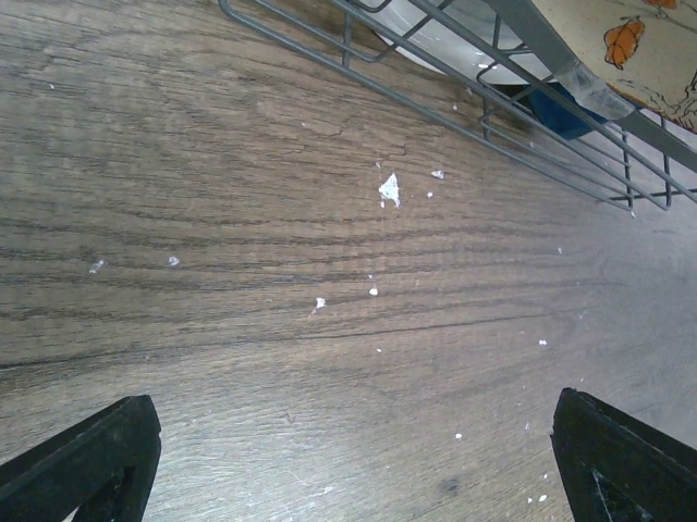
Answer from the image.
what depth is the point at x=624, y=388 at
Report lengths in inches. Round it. Approximately 15 in.
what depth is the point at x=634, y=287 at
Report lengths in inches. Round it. Approximately 16 in.
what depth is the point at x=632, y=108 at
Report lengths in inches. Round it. Approximately 7 in.
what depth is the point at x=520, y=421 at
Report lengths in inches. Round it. Approximately 11 in.
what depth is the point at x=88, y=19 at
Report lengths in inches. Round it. Approximately 6 in.
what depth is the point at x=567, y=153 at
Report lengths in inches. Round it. Approximately 14 in.
